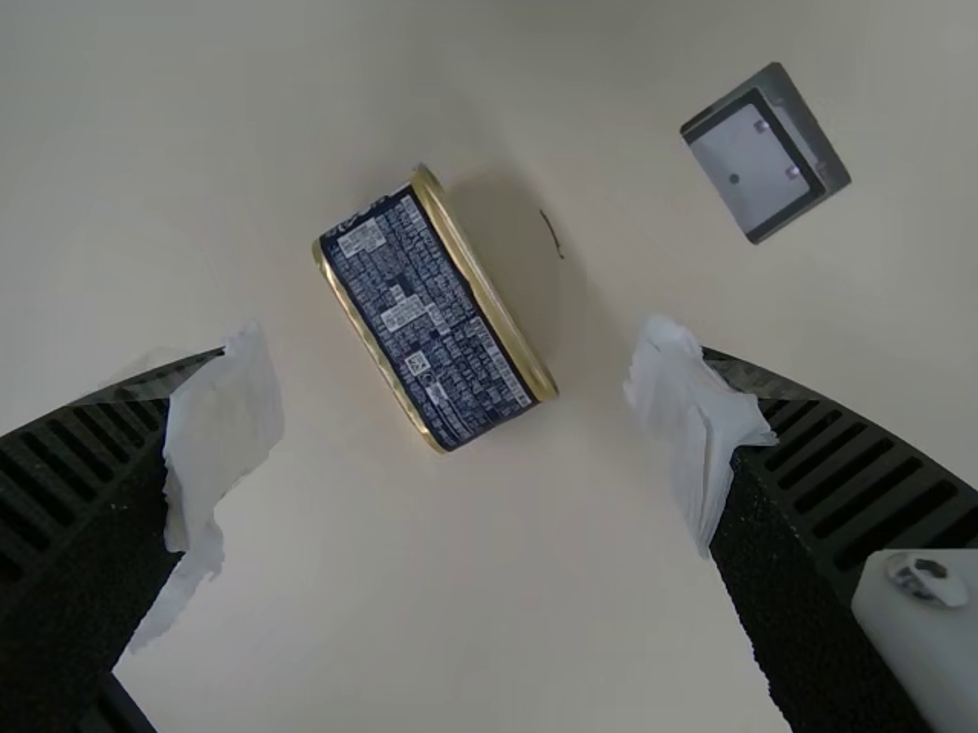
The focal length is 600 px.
The estimated depth of the can from the camera is 21.3 centimetres.
A grasp on the can requires a jaw opening of about 5.0 centimetres.
Based on the photo, the length of the can is estimated at 9.0 centimetres.
